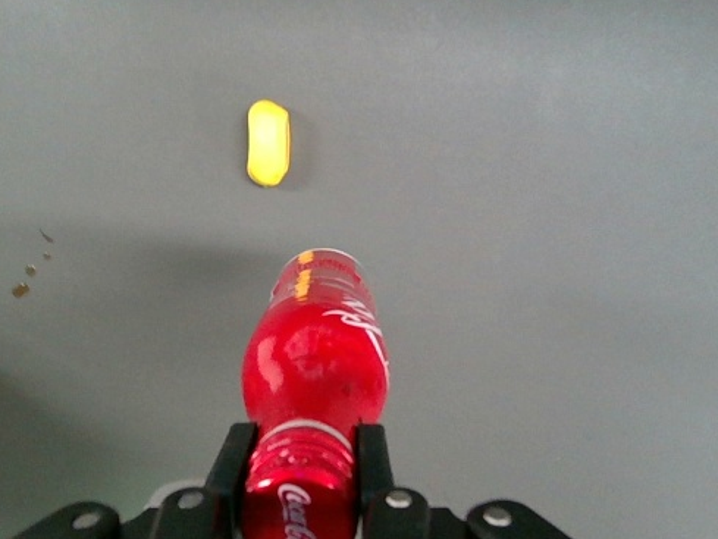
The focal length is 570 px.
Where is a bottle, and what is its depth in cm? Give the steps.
Pixel: (314, 375)
Edge pixels: (246, 410), (380, 411)
Span in pixels = √((380 - 246)² + (411 - 410)²) = 134 px
True span ≈ 3.9 cm
Distance from the camera = focal length × true span / span in pixels = 570 × 3.9 / 134 = 16.6 cm
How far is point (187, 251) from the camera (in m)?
0.612
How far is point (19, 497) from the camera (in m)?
0.702
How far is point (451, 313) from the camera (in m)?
0.629
